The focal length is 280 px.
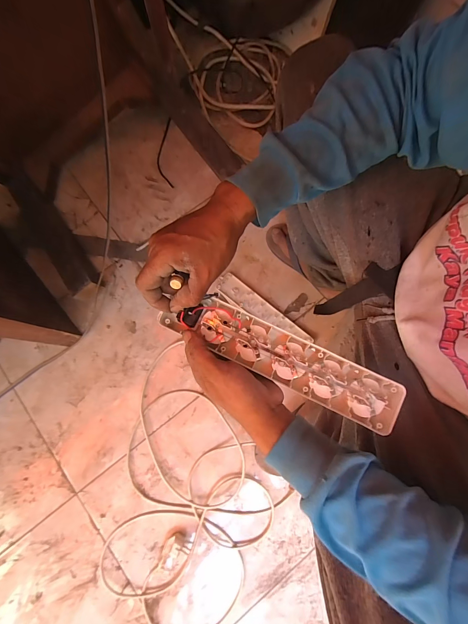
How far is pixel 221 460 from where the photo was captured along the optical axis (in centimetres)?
64.3

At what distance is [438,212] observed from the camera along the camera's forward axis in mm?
396

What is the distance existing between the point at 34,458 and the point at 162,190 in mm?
721

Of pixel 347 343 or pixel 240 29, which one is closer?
pixel 347 343

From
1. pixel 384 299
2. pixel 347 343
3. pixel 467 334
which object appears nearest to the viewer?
pixel 467 334

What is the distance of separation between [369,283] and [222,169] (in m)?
0.43

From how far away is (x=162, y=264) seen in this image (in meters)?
0.27

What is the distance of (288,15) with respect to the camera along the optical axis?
86.9 centimetres

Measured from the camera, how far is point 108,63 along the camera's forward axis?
64.0 centimetres

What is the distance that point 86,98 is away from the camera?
2.425 feet

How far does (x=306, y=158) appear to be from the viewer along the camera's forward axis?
283 millimetres

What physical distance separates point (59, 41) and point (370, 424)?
0.96m

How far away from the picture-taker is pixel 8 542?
0.61m

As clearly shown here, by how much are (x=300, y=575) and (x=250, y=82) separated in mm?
1278

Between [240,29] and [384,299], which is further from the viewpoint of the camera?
[240,29]

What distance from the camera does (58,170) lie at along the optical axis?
796 mm

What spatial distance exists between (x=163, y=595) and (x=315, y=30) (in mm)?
1470

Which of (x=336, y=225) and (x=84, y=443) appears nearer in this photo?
(x=336, y=225)

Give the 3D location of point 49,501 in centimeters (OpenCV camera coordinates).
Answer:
(-40.5, 41.4, 63.0)

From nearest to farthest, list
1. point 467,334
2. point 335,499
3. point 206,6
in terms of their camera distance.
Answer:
point 335,499, point 467,334, point 206,6

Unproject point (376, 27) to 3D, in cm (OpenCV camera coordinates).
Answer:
(38.5, -77.2, 76.1)

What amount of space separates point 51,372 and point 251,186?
66.7 cm

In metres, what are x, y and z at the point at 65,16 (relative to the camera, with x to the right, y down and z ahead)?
(-0.353, -0.620, 0.593)
